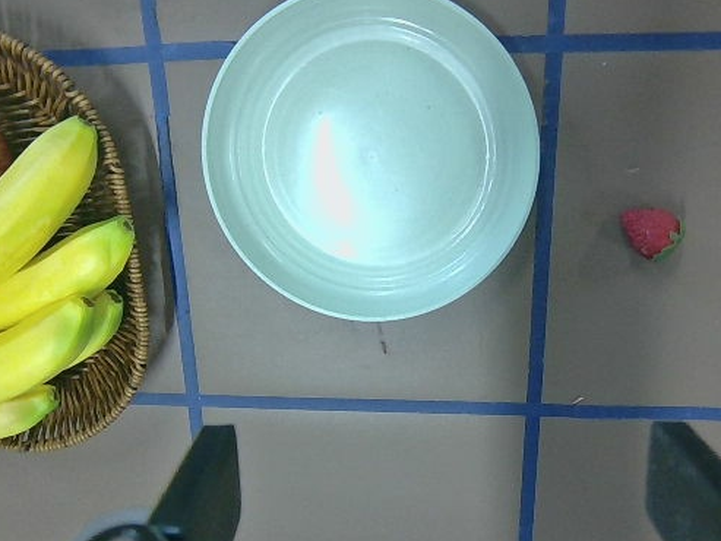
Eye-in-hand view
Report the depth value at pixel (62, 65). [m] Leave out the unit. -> 0.433
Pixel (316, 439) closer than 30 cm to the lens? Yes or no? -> no
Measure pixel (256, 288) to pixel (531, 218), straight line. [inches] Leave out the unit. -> 7.3
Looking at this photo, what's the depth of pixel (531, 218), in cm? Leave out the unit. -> 42.3
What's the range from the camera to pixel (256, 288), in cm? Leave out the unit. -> 46.2
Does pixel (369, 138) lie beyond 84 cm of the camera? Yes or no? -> no
